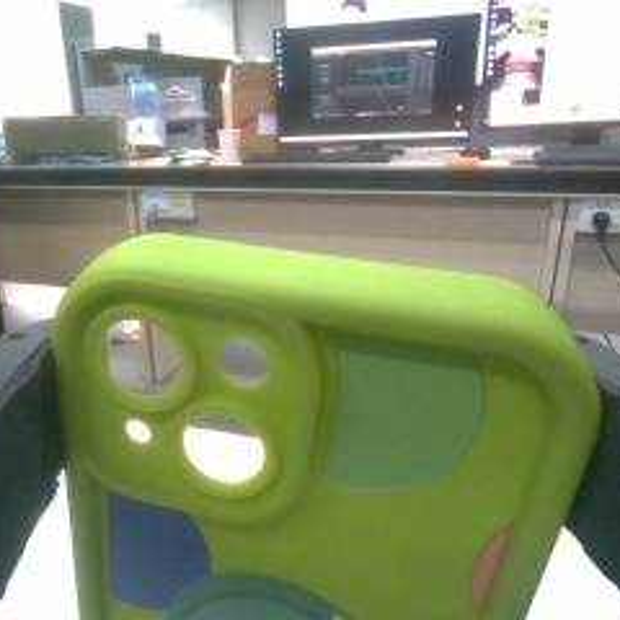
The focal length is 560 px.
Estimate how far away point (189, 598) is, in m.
0.095
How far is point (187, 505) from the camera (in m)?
0.088
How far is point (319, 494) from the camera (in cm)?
8.5
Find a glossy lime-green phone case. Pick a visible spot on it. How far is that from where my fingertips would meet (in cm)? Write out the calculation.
Where the fingertips would meet: at (279, 354), depth ≈ 11.2 cm
Glossy lime-green phone case: at (412, 409), depth ≈ 7.8 cm
Ahead = object depth - fingertip depth = 7.8 - 11.2 = -3.4 cm
Right of the fingertips ≈ 1.6 cm
Down from the fingertips ≈ 0.5 cm
Total distance = √(ahead² + right² + down²) = √((-3.4)² + 1.6² + 0.5²) = 3.8 cm
